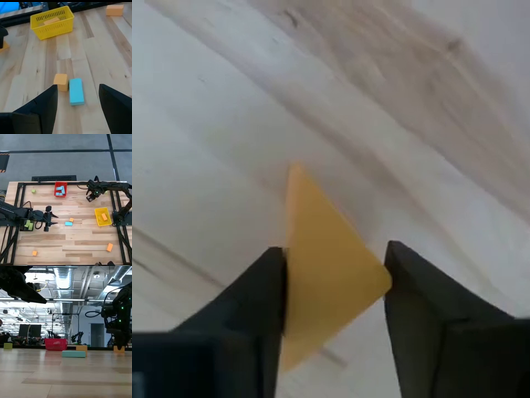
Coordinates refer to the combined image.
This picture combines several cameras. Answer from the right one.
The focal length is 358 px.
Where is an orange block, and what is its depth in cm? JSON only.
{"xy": [326, 271], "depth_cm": 9.4}
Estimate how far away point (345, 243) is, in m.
0.10
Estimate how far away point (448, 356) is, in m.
0.06
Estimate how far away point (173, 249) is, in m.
0.12
